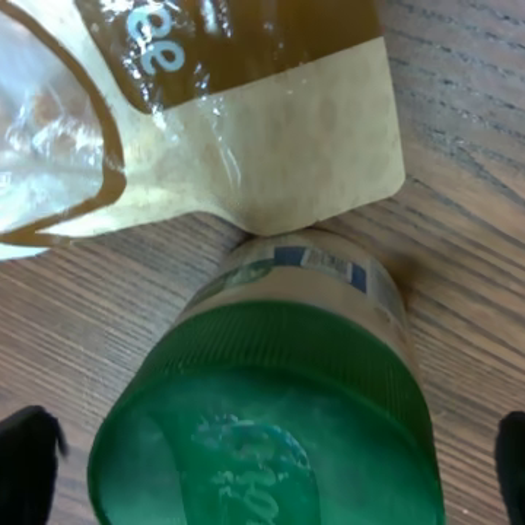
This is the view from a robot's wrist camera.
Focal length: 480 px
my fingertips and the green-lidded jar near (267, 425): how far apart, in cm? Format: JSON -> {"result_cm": 2.0}
